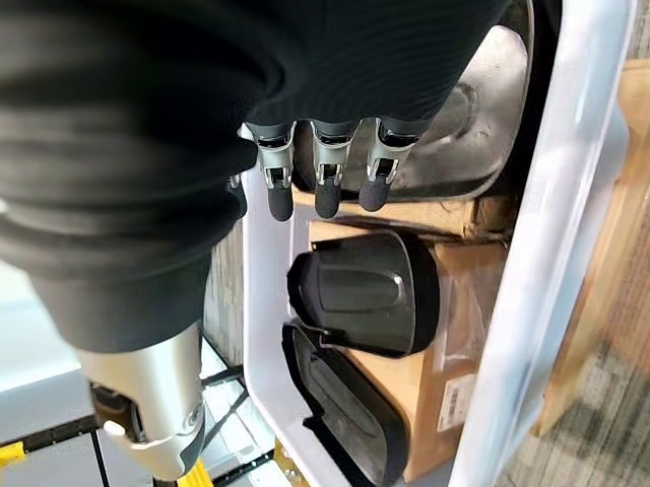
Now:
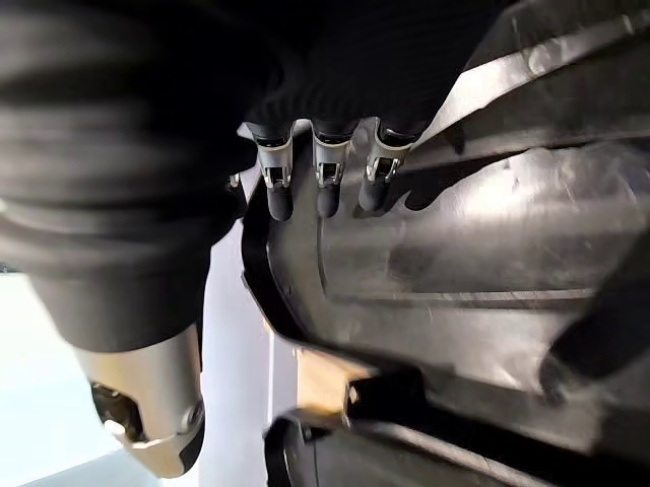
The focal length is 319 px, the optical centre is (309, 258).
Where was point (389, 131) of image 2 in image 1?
on the gripper
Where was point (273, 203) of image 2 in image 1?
on the gripper
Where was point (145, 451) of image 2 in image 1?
on the gripper
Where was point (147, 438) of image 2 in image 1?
on the gripper
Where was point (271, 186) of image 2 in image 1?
on the gripper
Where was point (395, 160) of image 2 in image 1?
on the gripper
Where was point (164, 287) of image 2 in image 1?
on the gripper
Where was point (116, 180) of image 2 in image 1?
on the gripper
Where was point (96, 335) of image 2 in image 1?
on the gripper
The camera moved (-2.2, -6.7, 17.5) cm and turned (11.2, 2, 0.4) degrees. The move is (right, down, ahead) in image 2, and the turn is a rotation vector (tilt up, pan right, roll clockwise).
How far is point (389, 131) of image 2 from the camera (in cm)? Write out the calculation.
Match in image 1: it moves with the camera, so can't triangulate
Depth by eye ≈ 11.5 cm
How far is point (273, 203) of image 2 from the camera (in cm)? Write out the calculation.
Match in image 1: it moves with the camera, so can't triangulate
Depth by eye ≈ 17.2 cm
